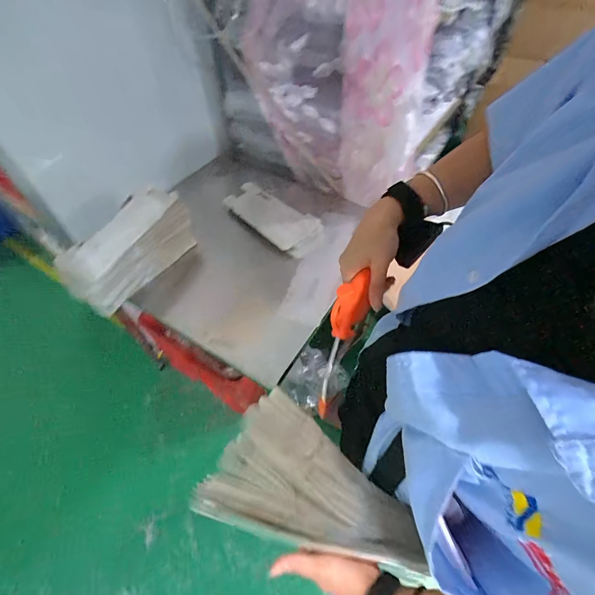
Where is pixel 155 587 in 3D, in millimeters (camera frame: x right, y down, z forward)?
(-434, 886, 1004)

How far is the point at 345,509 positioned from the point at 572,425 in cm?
30.4

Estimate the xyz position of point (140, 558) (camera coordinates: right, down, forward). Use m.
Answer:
(-0.502, 0.835, 1.051)

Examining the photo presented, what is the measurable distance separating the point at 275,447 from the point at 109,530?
41.85 inches

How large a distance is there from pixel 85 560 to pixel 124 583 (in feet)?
0.49

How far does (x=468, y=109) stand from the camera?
2140mm

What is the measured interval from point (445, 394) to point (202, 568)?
4.018 feet

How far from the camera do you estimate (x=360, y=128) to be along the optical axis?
33.04 inches

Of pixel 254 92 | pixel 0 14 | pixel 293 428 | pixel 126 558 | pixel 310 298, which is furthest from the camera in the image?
pixel 126 558

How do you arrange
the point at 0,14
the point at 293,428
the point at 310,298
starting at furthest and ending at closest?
the point at 310,298 > the point at 0,14 > the point at 293,428

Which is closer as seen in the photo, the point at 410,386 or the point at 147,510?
the point at 410,386

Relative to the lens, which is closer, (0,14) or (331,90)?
(0,14)

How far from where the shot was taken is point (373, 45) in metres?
0.67

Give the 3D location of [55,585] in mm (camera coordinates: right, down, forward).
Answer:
(-733, 872, 996)

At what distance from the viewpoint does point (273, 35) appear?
2.749 feet

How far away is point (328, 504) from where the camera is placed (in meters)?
0.38

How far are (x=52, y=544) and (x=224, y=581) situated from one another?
22.49 inches

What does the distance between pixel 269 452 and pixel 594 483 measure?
1.100ft

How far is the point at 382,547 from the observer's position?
1.153ft

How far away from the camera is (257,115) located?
1032 millimetres

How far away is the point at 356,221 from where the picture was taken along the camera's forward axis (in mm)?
1002

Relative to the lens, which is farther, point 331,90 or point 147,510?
point 147,510

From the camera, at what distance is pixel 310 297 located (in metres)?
0.84
